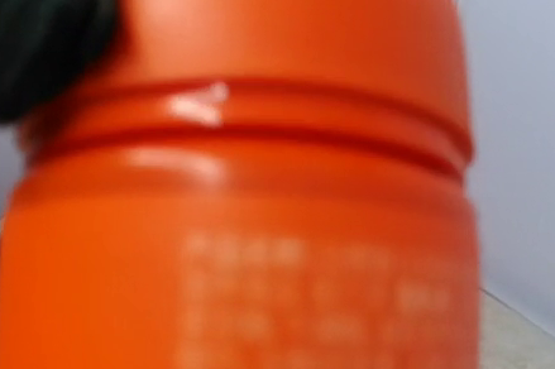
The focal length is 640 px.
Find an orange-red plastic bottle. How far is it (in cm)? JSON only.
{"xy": [238, 296], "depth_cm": 4.6}
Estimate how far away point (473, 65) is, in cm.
84.9
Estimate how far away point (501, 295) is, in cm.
82.1
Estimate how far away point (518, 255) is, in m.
0.788
